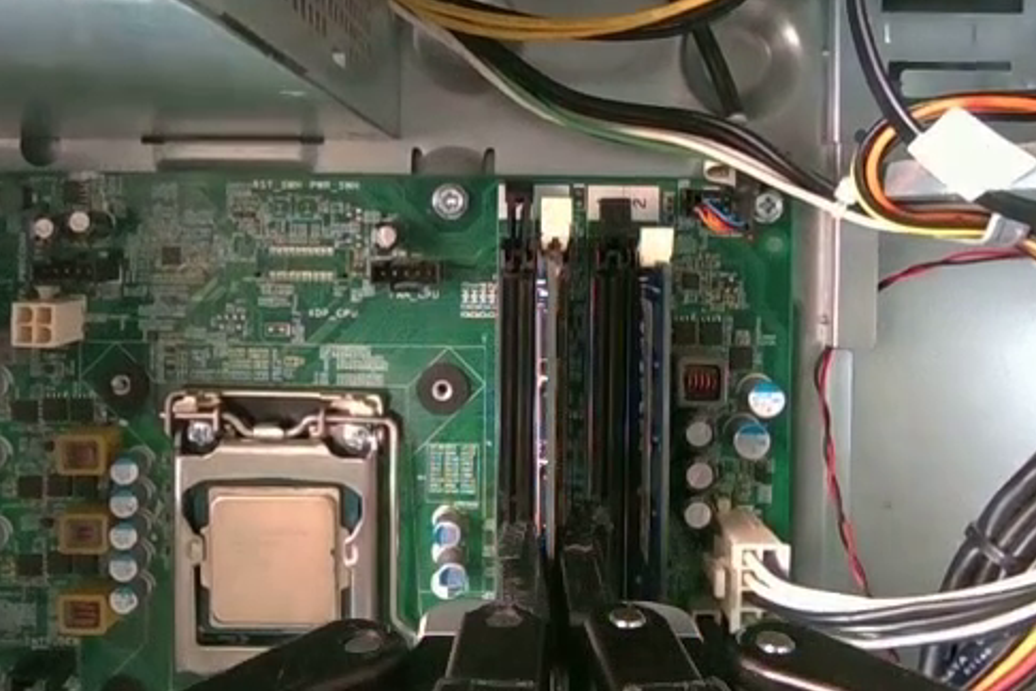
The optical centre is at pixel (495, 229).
Camera-frame coordinates of the processor socket (x right, y down, z forward), in mm?

(-51, 72, 190)

